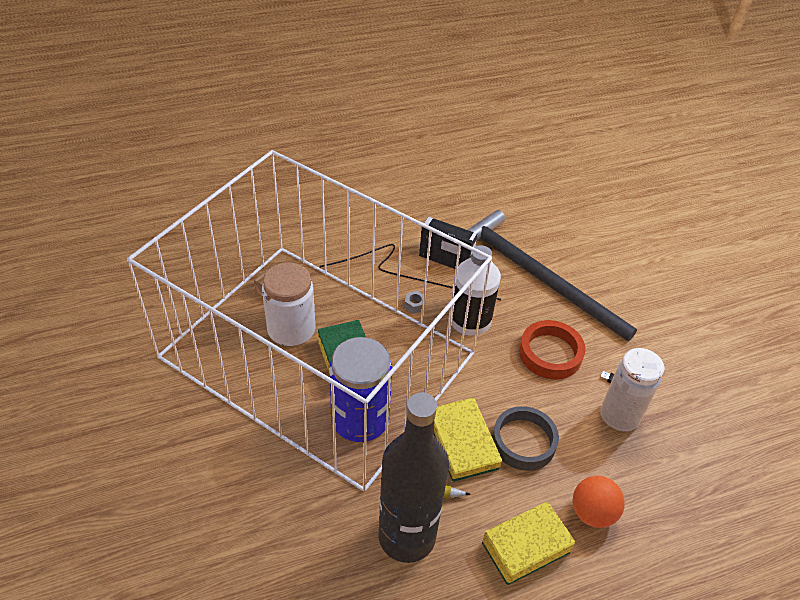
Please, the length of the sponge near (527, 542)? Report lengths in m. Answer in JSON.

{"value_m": 0.10}

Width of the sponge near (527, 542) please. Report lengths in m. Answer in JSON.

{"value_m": 0.07}

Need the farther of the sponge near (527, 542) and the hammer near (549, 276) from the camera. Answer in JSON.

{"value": "hammer"}

